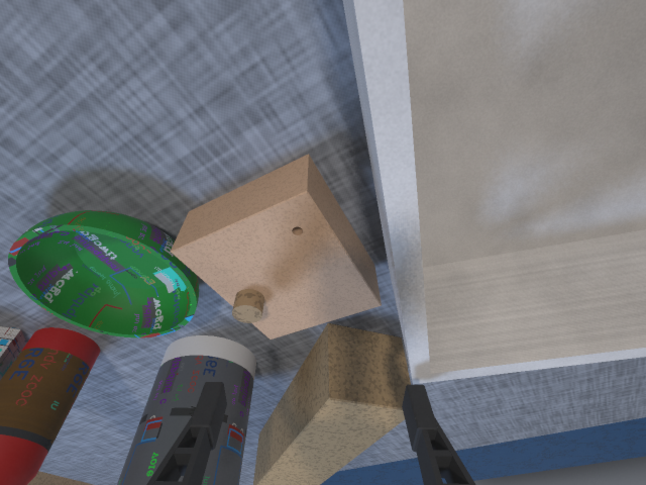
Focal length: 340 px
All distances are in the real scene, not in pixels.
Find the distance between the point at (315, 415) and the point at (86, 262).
0.16 m
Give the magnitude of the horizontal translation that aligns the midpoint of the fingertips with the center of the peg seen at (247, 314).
0.03 m
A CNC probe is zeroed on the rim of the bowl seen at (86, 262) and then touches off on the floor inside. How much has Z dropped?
0.02 m
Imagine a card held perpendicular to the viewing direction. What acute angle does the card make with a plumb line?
48 degrees
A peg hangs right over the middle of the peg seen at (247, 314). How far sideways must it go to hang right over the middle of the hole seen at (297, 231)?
0.05 m
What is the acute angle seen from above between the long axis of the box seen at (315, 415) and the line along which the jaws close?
72 degrees
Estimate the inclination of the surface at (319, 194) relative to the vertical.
0 degrees
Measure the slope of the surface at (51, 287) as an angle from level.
73 degrees
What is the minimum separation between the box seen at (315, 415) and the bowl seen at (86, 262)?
0.08 m
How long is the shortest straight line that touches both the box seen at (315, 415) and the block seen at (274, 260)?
0.04 m
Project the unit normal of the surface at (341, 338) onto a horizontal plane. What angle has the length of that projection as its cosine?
0 degrees
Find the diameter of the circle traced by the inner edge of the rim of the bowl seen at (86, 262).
0.08 m
